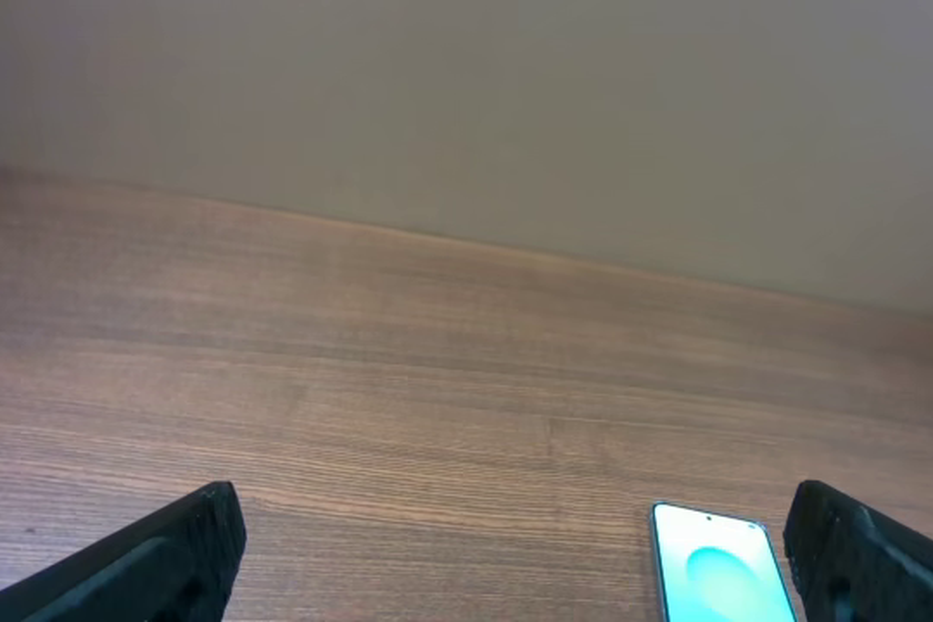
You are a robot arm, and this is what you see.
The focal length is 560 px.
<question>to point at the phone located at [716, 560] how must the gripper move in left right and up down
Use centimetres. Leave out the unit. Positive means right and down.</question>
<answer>[10.9, 18.7]</answer>
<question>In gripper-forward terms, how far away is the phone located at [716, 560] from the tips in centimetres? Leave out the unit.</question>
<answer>14.6</answer>
